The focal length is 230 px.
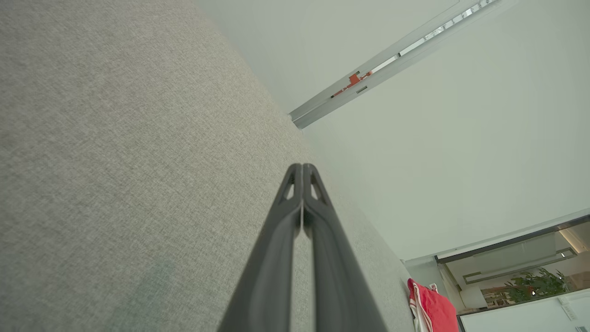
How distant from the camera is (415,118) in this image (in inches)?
28.95

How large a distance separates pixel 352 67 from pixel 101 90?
64.1 cm

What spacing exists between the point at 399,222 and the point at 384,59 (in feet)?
2.38

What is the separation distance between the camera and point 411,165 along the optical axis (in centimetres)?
83.7

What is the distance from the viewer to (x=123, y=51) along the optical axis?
191 millimetres

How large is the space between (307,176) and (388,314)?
0.42m

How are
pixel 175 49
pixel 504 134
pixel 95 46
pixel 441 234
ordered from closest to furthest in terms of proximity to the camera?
pixel 95 46 < pixel 175 49 < pixel 504 134 < pixel 441 234

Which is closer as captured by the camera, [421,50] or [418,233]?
[421,50]

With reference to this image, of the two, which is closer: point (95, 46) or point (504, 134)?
point (95, 46)

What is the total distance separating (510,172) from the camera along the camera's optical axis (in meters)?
0.80

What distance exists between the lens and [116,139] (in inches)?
6.16

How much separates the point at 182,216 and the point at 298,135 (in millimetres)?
285

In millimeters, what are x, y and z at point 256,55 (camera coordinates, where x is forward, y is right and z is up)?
(680, -118, 313)

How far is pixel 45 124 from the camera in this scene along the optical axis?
0.418ft

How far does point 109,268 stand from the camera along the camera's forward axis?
0.12 m

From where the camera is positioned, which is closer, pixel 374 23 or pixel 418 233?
pixel 374 23

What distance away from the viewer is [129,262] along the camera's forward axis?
13.3cm

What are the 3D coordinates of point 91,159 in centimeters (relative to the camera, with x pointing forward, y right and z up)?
(13.9, -13.1, -0.1)

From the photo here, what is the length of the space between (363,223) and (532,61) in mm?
673

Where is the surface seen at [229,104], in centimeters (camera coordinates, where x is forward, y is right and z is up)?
(28.0, -8.2, 6.7)

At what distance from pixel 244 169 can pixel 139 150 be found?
0.10m

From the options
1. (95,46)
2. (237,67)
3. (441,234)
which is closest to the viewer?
(95,46)

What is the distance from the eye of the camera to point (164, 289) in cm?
14.2
